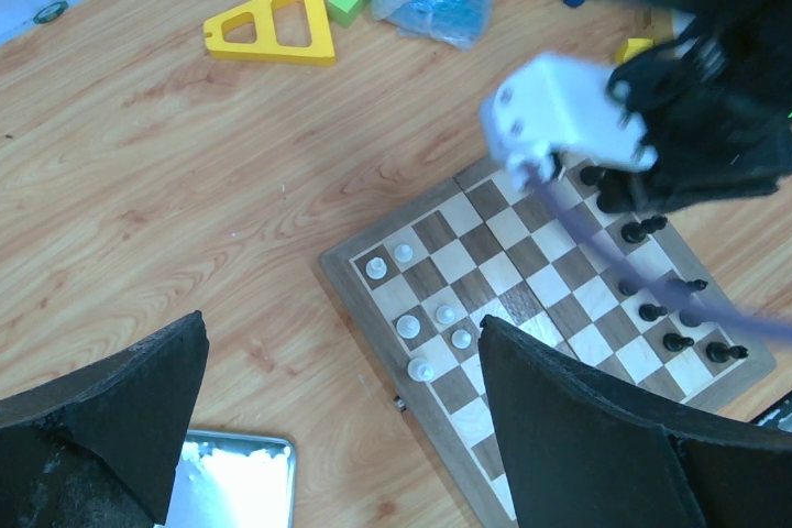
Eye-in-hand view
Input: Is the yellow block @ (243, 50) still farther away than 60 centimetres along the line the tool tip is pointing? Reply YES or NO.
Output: NO
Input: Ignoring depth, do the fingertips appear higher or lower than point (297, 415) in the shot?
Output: Higher
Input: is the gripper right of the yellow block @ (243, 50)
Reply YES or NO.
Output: YES
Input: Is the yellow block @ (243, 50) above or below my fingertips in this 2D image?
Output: Above
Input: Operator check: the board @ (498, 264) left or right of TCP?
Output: Right
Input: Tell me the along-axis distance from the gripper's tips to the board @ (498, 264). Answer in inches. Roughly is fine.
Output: 7 inches
